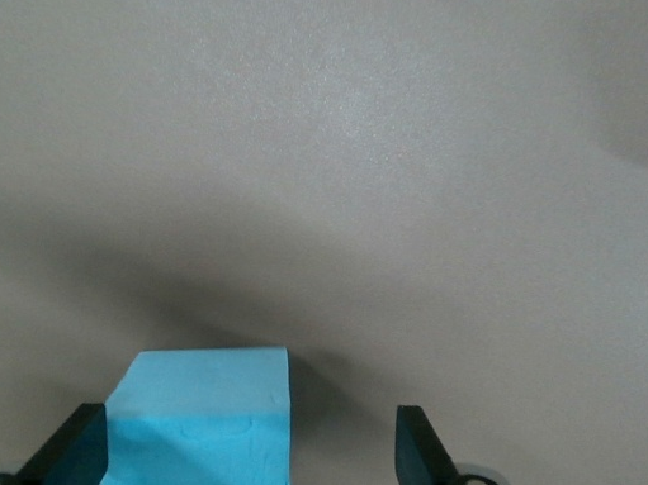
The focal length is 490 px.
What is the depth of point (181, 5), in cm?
18.6
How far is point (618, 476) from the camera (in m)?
0.217
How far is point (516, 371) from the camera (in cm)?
20.9
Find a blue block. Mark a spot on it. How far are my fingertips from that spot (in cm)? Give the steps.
Where the fingertips would meet: pixel (253, 416), depth ~ 16.4 cm
Blue block: pixel (199, 431), depth ~ 14.3 cm
Ahead = object depth - fingertip depth = 14.3 - 16.4 = -2.1 cm
Right of the fingertips ~ -1.4 cm
Down from the fingertips ~ -0.4 cm
Straight-line distance = sqrt(ahead**2 + right**2 + down**2) = sqrt((-2.1)**2 + (-1.4)**2 + (-0.4)**2) = 2.6 cm
